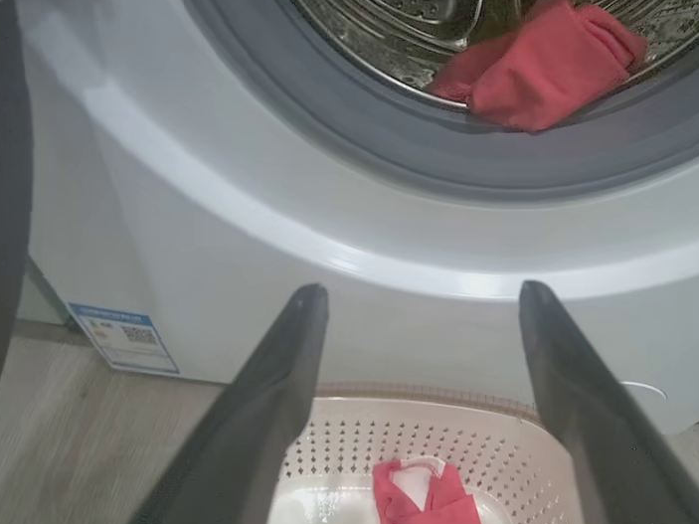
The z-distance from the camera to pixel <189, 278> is 395 mm.
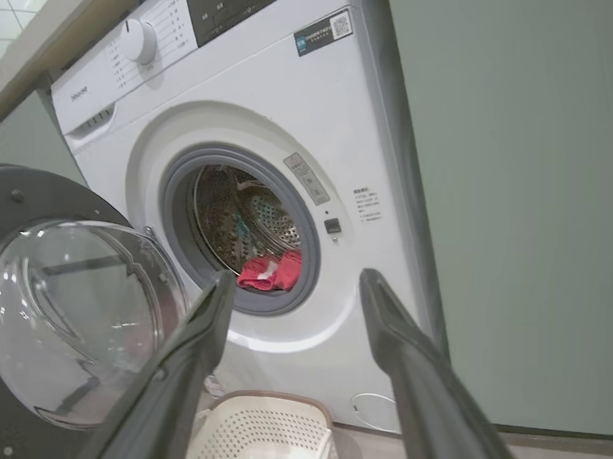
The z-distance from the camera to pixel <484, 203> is 401 mm.
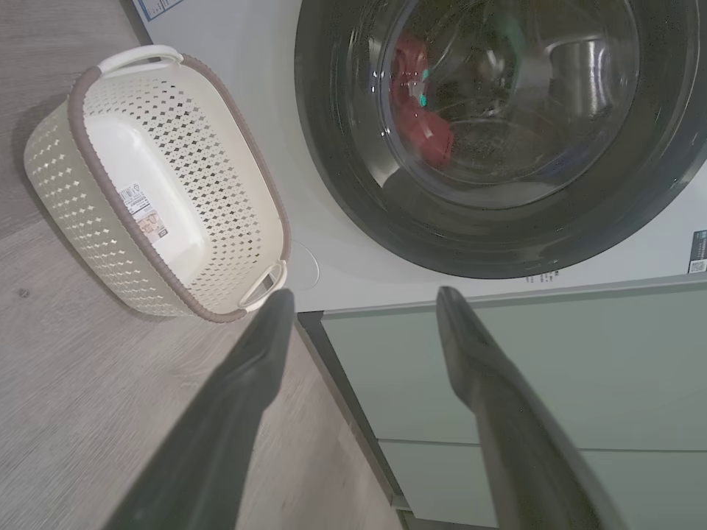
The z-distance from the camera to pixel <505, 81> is 498 mm.
